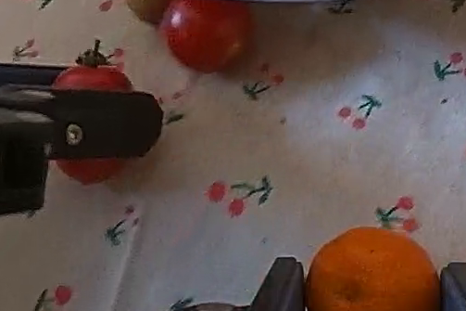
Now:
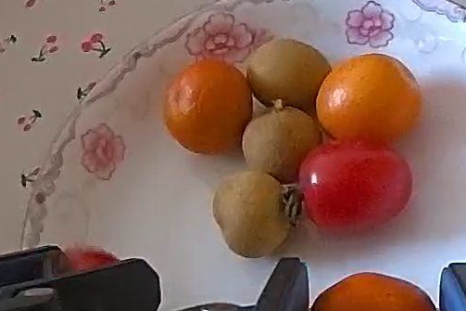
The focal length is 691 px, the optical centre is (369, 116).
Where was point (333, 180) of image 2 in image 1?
out of view
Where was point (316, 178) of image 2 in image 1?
out of view
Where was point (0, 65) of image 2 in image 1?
out of view
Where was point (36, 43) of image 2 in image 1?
out of view
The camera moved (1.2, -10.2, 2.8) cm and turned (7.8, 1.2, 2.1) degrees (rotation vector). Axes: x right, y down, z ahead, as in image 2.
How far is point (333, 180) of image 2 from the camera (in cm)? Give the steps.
Match in image 1: out of view, so can't triangulate
Estimated depth ≈ 21.4 cm
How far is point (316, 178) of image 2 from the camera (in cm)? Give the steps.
Match in image 1: out of view, so can't triangulate
Estimated depth ≈ 21.6 cm
